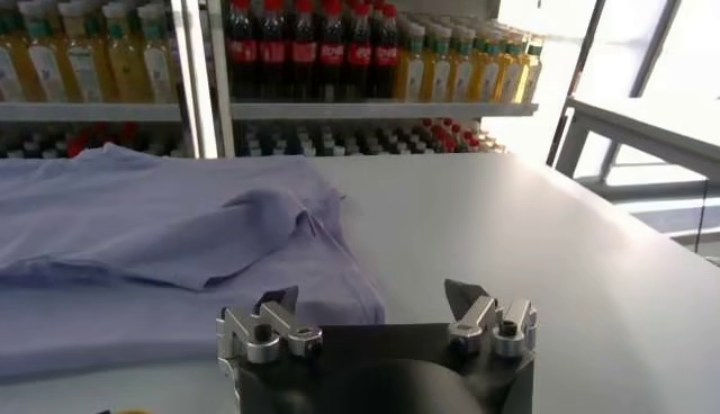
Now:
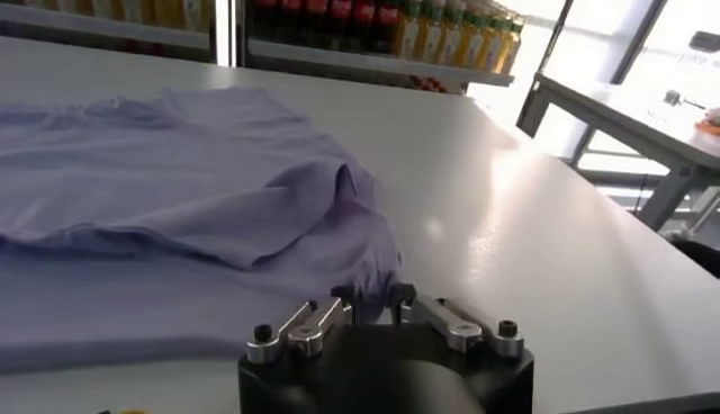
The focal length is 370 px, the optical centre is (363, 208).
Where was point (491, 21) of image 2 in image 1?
[505, 47]
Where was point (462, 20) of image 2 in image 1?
[472, 49]
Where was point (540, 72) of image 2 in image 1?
[572, 96]
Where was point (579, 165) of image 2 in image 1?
[608, 182]
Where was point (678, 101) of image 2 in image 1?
out of view
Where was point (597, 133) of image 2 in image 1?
[624, 145]
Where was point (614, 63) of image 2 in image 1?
[636, 71]
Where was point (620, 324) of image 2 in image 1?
out of view
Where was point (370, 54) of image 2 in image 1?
[371, 101]
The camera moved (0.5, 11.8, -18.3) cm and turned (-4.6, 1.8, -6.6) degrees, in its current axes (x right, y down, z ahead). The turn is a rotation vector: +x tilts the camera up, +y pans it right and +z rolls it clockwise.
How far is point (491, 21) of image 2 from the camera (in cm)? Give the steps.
In image 1: (505, 47)
Lens distortion: small
Without the rotation = (505, 47) rotated by (4.6, -1.8, 6.6) degrees = (516, 30)
Shift in x = 516 - 491 = 25 px
Pixels from centre = 516 - 363 = 153 px
Depth = (focal length × move right - pixels from centre × move ahead) / shift = (370 × 0.5 - 153 × (-18.3)) / 25 = (185 - (-2799.9)) / 25 = 2984.9 / 25 = 119.4 cm
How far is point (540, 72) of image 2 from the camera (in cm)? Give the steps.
In image 1: (572, 96)
Lens distortion: small
Without the rotation = (572, 96) rotated by (4.6, -1.8, 6.6) degrees = (575, 90)
Shift in x = 575 - 540 = 35 px
Pixels from centre = 575 - 363 = 212 px
Depth = (focal length × move right - pixels from centre × move ahead) / shift = (370 × 0.5 - 212 × (-18.3)) / 35 = (185 - (-3879.6)) / 35 = 4064.6 / 35 = 116.1 cm
